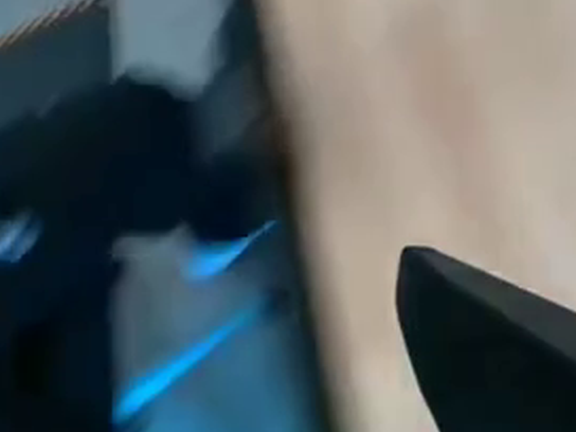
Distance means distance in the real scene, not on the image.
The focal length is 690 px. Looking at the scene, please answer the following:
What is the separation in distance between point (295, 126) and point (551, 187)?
0.14m

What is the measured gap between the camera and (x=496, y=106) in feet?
1.20

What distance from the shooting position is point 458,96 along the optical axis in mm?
376

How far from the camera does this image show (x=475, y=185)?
0.36m

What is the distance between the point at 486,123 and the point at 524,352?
0.30 m

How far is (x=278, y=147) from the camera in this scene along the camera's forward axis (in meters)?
0.42

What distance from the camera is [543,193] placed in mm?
348

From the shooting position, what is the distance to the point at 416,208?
0.37m

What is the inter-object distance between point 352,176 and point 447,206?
0.05 m

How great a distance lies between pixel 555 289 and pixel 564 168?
0.183ft

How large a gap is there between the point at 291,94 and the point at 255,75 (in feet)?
0.11

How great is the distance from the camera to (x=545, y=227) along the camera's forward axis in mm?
344

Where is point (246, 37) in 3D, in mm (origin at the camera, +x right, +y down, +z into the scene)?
(-28, -119, 453)

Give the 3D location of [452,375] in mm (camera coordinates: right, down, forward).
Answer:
(20, 20, 96)

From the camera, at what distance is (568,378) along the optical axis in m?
0.07

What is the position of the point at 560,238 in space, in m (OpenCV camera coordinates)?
(0.118, 0.009, 0.341)

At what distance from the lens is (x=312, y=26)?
1.401ft
